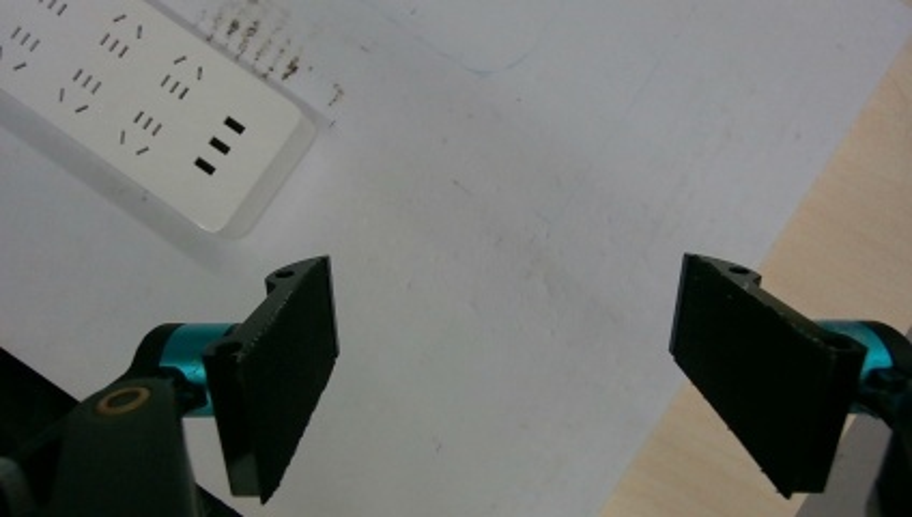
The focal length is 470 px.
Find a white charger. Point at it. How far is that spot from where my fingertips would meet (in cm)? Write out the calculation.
Where the fingertips would meet: at (492, 285), depth ~ 11.2 cm
White charger: at (108, 70), depth ~ 25.9 cm
Forward = object depth - fingertip depth = 25.9 - 11.2 = 14.7 cm
Right of the fingertips ~ -20.3 cm
Down from the fingertips ~ -11.1 cm
Total distance = sqrt(forward**2 + right**2 + down**2) = sqrt(14.7**2 + (-20.3)**2 + (-11.1)**2) = 27.4 cm
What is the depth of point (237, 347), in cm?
6.9
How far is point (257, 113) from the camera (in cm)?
25.9
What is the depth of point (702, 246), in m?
0.288
